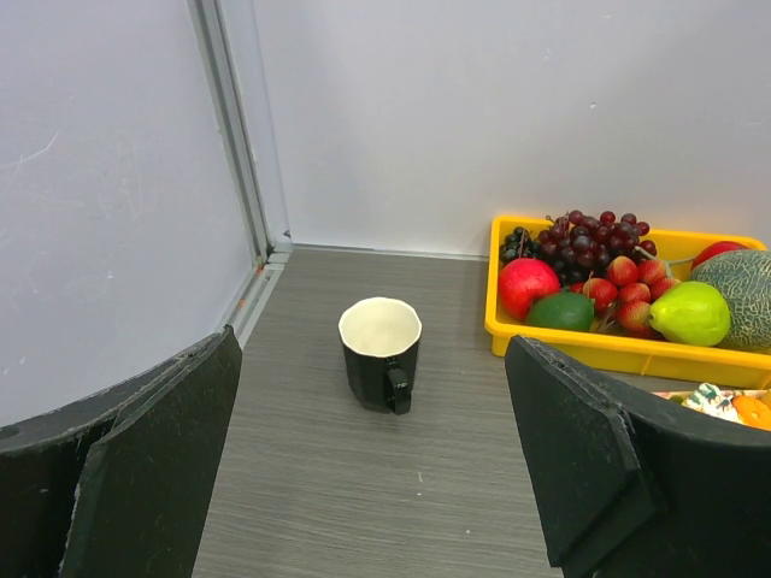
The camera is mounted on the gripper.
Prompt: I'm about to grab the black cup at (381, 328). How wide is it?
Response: Somewhere near 7.0 cm.

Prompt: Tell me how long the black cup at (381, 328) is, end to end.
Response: Best guess, 12.0 cm.

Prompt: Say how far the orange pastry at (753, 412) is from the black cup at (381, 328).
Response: It comes to 39.9 cm.

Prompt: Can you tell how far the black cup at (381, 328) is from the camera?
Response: About 51.0 cm.

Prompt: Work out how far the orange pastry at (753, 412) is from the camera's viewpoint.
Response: Looks like 48.8 cm.

